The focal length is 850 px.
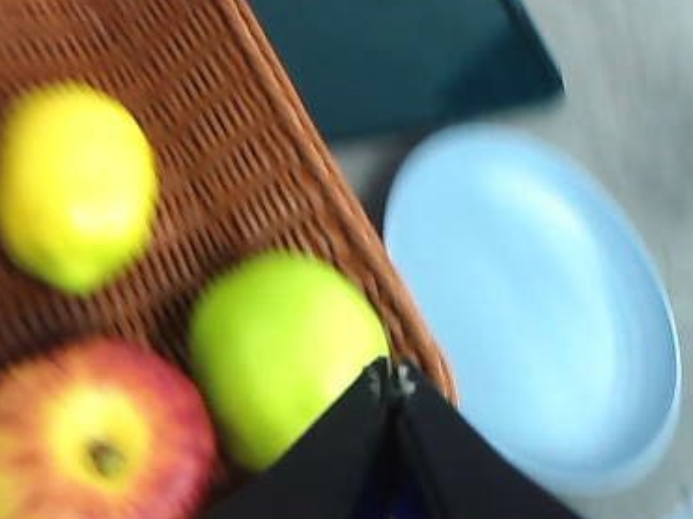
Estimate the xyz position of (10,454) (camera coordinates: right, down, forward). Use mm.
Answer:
(-89, 51, 234)

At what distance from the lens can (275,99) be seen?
0.357 m

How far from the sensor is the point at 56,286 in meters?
0.306

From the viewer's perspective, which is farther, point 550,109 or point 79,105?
point 550,109

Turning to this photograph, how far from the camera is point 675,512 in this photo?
0.464 meters

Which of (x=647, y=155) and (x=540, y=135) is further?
(x=647, y=155)

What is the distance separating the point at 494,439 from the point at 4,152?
254 mm

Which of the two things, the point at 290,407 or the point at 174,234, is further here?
the point at 174,234

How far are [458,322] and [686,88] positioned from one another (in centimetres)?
36.0

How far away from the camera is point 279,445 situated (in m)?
0.284

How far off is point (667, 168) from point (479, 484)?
56.5cm

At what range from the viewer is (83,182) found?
11.63 inches

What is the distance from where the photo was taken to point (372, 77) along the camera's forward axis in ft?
1.565

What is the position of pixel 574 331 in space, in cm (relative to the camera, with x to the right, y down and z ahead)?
(13.0, 4.1, 47.9)

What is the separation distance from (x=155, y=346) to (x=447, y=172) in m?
0.197

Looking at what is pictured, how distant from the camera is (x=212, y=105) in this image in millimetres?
373

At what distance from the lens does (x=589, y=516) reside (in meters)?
0.433
